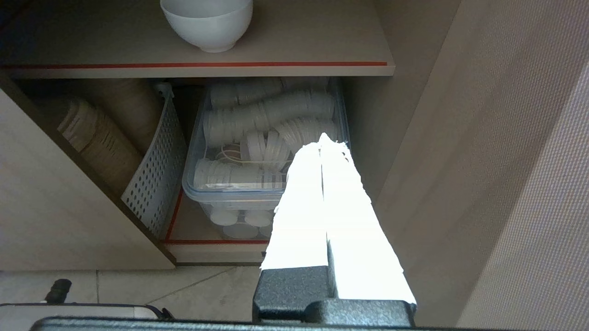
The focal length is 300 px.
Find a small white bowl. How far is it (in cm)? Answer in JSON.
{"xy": [207, 21], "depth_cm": 34.5}
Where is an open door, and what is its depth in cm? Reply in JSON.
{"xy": [506, 161], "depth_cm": 19.1}
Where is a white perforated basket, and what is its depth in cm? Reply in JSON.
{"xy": [153, 183], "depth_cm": 62.9}
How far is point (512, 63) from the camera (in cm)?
17.8
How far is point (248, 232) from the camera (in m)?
0.65
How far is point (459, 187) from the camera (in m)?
0.25
